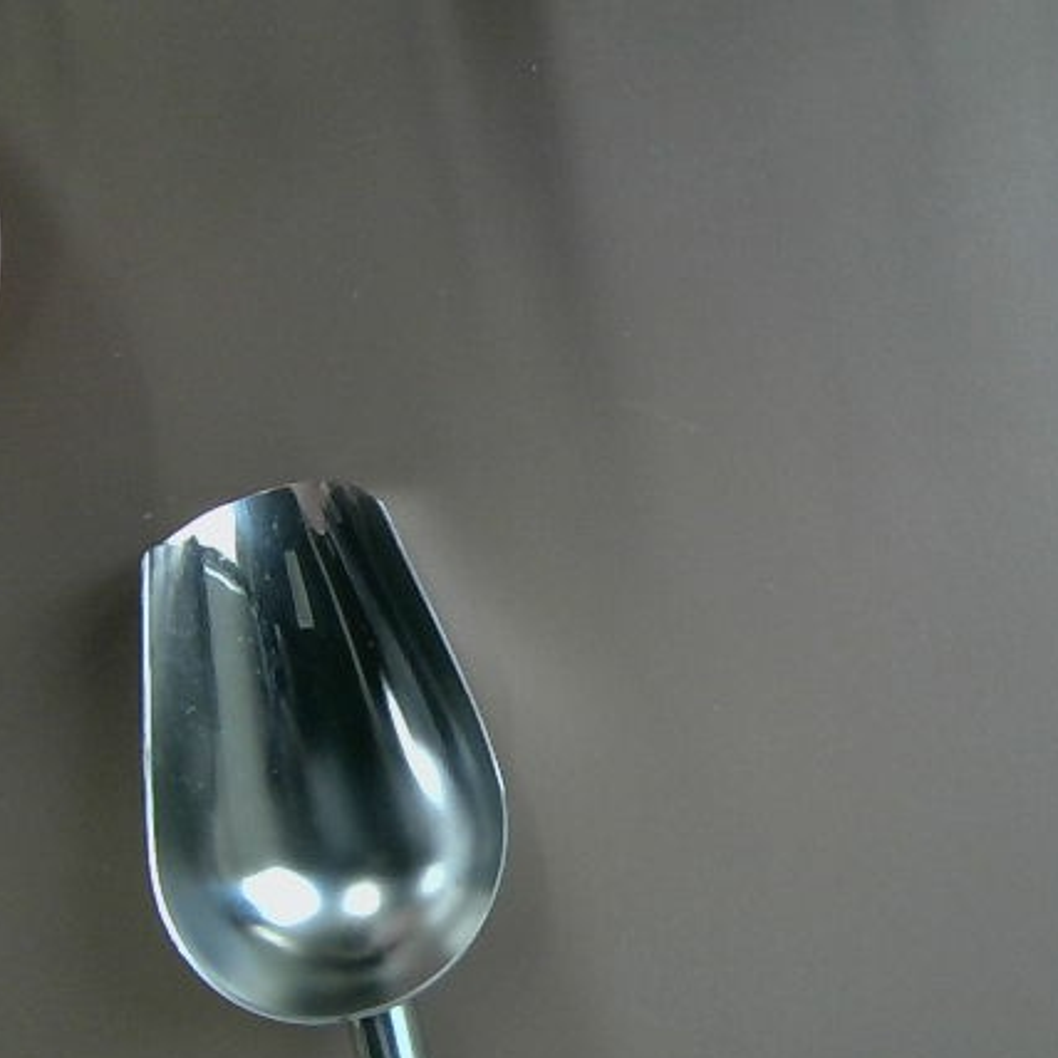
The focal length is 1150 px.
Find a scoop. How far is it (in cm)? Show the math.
Location: (323, 779)
Endpoints: (147, 835), (504, 835)
Apparent size = 504 - 147 = 357 px
Real size ≈ 9.7 cm
Depth = focal length * real size / apparent size = 1150 * 9.7 / 357 = 31.2 cm
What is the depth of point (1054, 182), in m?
0.336
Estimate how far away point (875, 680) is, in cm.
34.6
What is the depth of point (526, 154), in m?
0.333
